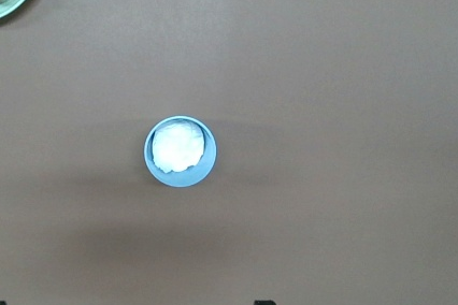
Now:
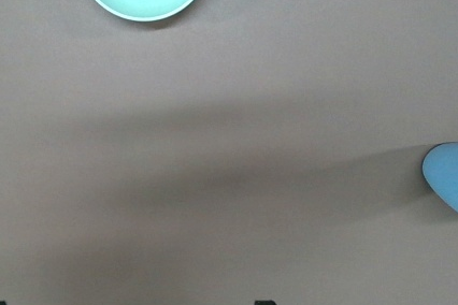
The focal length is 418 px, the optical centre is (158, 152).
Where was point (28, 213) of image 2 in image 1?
[76, 144]
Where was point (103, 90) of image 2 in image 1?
[166, 38]
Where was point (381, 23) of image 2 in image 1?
[409, 11]
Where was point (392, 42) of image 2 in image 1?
[417, 29]
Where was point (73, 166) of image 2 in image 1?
[127, 105]
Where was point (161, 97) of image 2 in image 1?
[216, 50]
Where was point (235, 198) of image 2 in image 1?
[268, 152]
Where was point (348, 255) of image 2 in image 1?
[361, 217]
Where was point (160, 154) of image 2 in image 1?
[207, 102]
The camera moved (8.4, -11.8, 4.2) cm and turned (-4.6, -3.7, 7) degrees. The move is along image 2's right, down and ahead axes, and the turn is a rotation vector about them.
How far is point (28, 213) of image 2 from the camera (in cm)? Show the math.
Match in image 1: (76, 144)
Lens distortion: small
Without the rotation = (76, 144) rotated by (4.6, 3.7, -7) degrees = (101, 119)
Parallax in y = 119 - 213 = -94 px
Pixels from centre = 119 - 152 = -33 px
Depth = (focal length * move down - pixels from centre * move ahead) / parallax = (418 * (-11.8) - (-33) * 4.2) / (-94) = (-4932.4 - (-138.6)) / (-94) = -4793.8 / (-94) = 51.0 cm
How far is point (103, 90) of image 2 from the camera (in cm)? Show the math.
Match in image 1: (166, 38)
Lens distortion: small
Without the rotation = (166, 38) rotated by (4.6, 3.7, -7) degrees = (177, -1)
Parallax in y = -1 - 90 = -91 px
Pixels from centre = -1 - 152 = -153 px
Depth = (focal length * move down - pixels from centre * move ahead) / parallax = (418 * (-11.8) - (-153) * 4.2) / (-91) = (-4932.4 - (-642.6)) / (-91) = -4289.8 / (-91) = 47.1 cm
